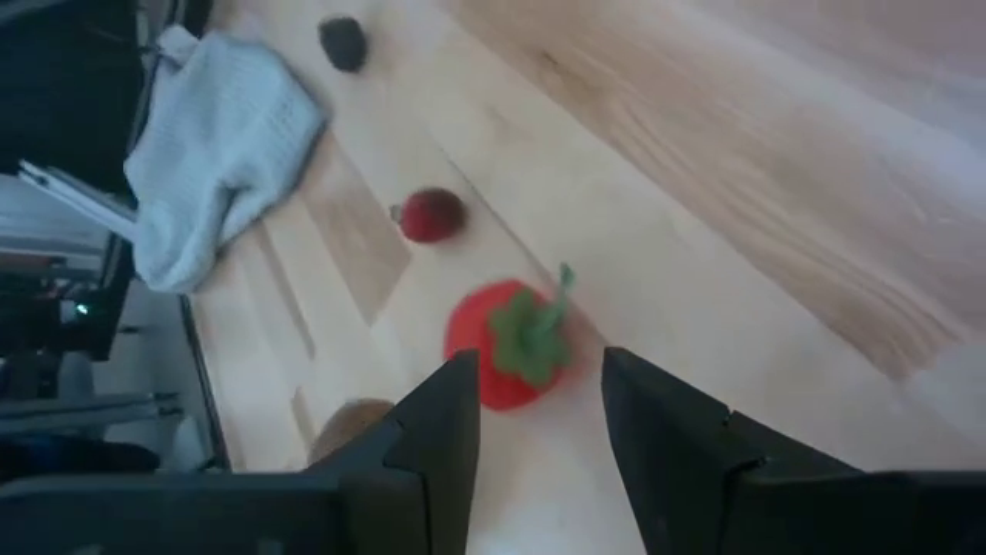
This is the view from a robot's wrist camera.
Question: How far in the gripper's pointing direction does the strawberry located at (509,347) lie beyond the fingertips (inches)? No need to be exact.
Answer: ~1 inch

